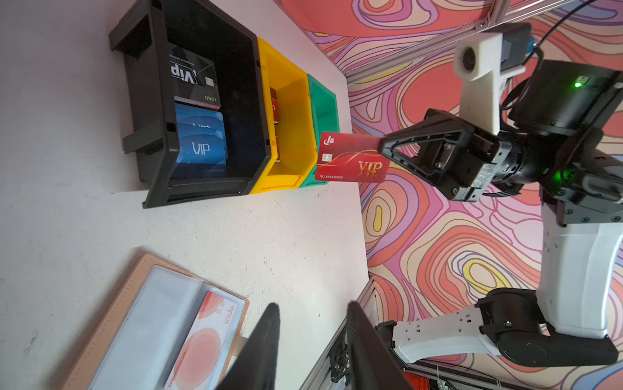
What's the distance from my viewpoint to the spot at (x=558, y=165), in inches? Around 9.7in
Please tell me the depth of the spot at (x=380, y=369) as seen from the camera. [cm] Around 6.1cm
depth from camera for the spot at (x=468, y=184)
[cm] Around 22.1cm
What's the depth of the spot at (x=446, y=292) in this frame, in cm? Around 73.1cm
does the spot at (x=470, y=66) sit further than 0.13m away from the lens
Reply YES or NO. YES
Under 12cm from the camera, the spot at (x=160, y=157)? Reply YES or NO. NO
